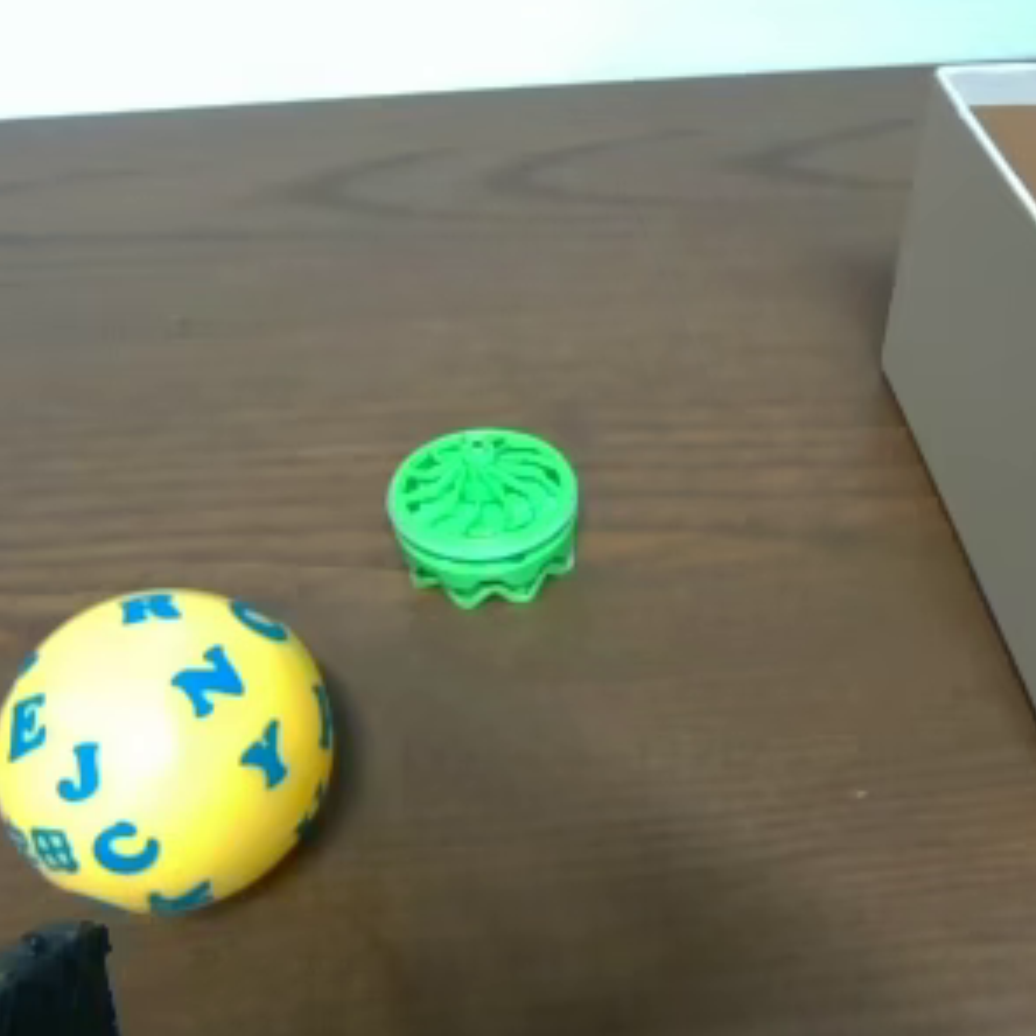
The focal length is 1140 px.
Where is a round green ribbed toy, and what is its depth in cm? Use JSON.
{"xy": [481, 498], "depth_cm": 30.9}
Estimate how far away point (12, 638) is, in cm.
30.3
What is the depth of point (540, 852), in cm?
25.9
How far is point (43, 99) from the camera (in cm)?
53.8
